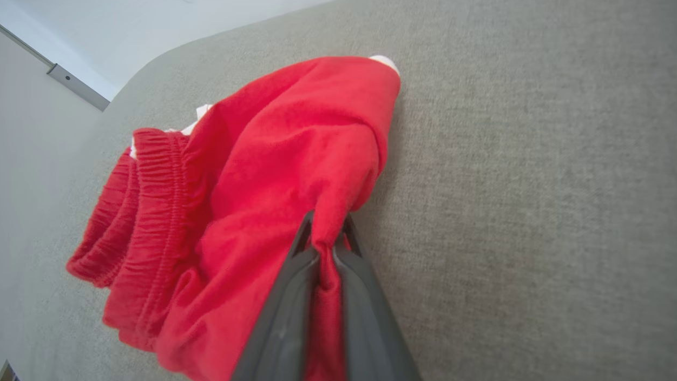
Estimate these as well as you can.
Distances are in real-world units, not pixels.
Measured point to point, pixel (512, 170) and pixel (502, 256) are 0.03 metres apart.
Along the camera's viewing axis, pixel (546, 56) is 0.11 metres out.
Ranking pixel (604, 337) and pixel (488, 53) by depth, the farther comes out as pixel (488, 53).
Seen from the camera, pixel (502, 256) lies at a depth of 0.08 metres.
